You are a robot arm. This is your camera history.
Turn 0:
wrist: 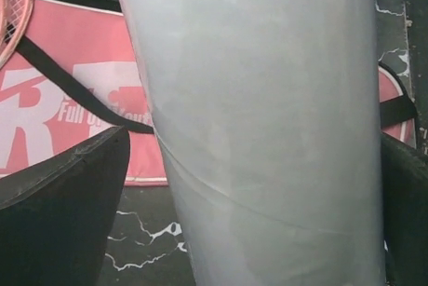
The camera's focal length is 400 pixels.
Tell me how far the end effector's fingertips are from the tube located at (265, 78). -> Roughly 58 millimetres
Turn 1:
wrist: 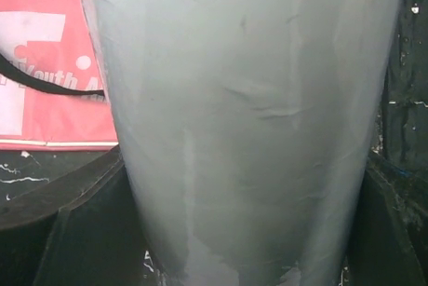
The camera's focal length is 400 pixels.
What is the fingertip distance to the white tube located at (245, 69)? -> Roughly 87 millimetres
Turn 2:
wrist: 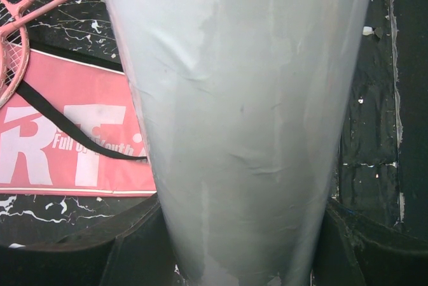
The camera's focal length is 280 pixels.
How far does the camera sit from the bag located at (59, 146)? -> Roughly 341 millimetres
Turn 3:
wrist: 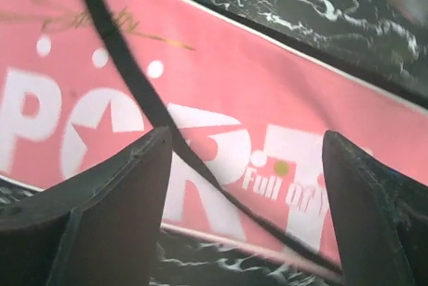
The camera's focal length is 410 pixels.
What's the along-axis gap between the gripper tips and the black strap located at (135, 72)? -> Roughly 215 millimetres
